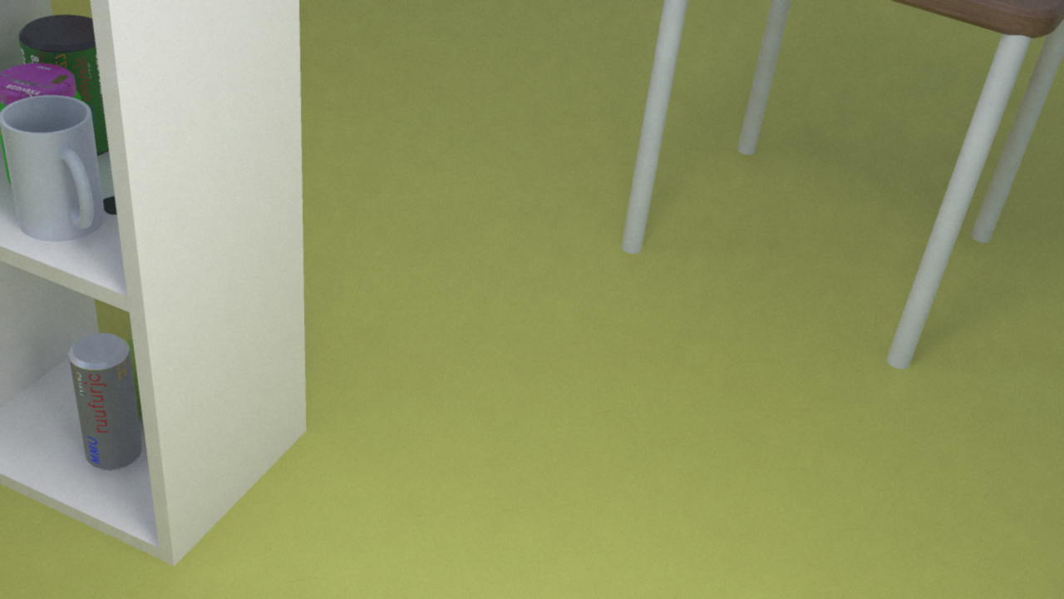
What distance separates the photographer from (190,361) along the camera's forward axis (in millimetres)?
971

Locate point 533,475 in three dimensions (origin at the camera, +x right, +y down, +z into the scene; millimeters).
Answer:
(1, 183, 1200)

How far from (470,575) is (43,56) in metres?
0.60

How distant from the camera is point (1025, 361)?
1.46 metres

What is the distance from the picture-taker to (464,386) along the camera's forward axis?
4.280 feet

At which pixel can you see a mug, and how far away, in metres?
(53, 167), 0.900 metres

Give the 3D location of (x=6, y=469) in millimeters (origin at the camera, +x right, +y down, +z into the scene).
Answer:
(-506, 164, 1111)

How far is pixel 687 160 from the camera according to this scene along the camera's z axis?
1799 mm

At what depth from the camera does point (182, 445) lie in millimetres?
1002

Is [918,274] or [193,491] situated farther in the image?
[918,274]

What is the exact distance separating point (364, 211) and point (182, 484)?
633 mm

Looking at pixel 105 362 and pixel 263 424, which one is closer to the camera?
pixel 105 362

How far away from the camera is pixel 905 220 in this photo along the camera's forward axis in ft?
5.63

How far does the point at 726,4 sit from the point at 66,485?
171.2 centimetres

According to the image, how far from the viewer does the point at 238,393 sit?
3.490 ft

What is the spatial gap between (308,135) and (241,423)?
2.471 ft

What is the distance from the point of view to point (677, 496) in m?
1.20

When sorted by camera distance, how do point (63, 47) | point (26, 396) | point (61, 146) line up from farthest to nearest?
point (26, 396) > point (63, 47) > point (61, 146)
